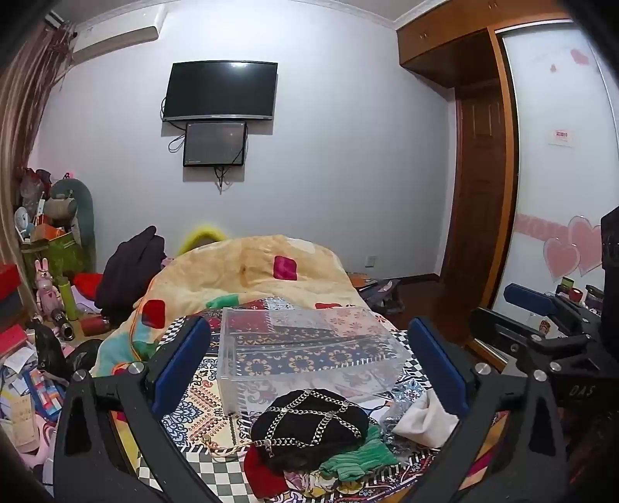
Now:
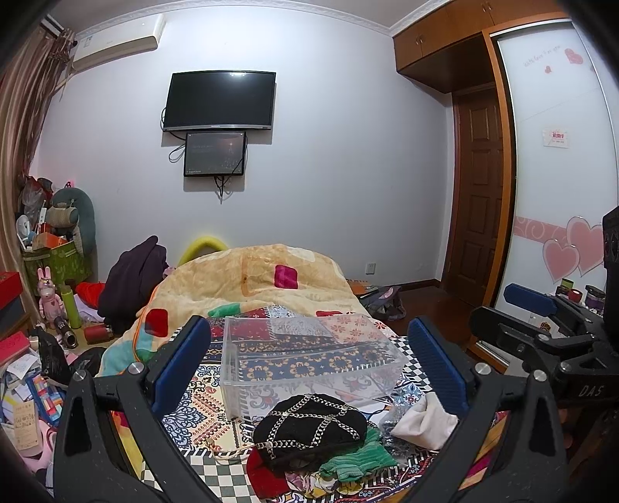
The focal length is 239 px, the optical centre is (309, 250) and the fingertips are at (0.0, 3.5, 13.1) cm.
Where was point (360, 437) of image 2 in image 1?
[361, 435]
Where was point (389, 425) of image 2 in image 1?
[390, 422]
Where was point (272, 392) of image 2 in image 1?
[271, 386]
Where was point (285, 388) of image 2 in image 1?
[284, 383]
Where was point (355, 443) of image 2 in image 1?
[356, 441]
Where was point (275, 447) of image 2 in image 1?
[274, 445]
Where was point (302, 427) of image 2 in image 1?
[302, 424]
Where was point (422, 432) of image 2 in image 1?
[424, 430]
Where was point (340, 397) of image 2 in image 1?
[340, 392]
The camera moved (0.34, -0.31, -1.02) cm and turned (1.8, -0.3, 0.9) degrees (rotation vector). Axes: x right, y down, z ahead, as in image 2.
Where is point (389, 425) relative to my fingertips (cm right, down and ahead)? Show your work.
Match in image 1: (390, 422)
Lens distortion: too large to triangulate
Estimated depth ≈ 22.6 cm
Right of the camera ≈ 9.9 cm
Down from the camera ≈ 21.9 cm
Offset = (right, down, depth) - fingertips = (9.9, 21.9, 22.6) - (0.0, 3.5, 13.1) = (9.9, 18.4, 9.5) cm
Would the fingertips close on that exact spot? no
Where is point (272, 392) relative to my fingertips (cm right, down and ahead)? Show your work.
Match in image 1: (271, 386)
Lens distortion: too large to triangulate
Estimated depth ≈ 24.7 cm
Right of the camera ≈ -4.4 cm
Down from the camera ≈ 17.0 cm
Offset = (right, down, depth) - fingertips = (-4.4, 17.0, 24.7) - (0.0, 3.5, 13.1) = (-4.4, 13.5, 11.6) cm
Would the fingertips close on that exact spot? no
